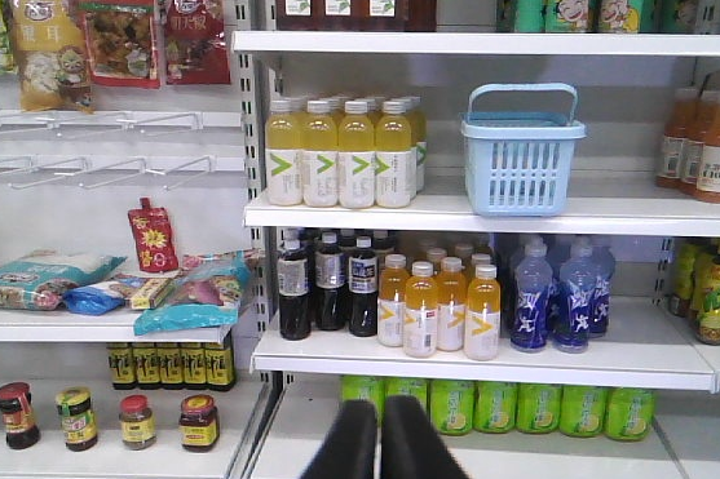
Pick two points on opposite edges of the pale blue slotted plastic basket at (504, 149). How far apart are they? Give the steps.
Physical size ≈ 17.8 cm
Opposite edges: (464, 149), (573, 149)
Apparent size = 573 - 464 = 109 px
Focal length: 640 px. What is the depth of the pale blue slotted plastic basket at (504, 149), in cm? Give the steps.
Distance = focal length * physical size / apparent size = 640 * 17.8 / 109 = 104.5 cm
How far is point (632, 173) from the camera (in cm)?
142.1
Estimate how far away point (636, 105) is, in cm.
138.3
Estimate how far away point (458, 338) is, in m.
1.258
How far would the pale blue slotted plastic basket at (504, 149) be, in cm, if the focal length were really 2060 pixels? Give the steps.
Distance = focal length * physical size / apparent size = 2060 * 17.8 / 109 = 336.4 cm
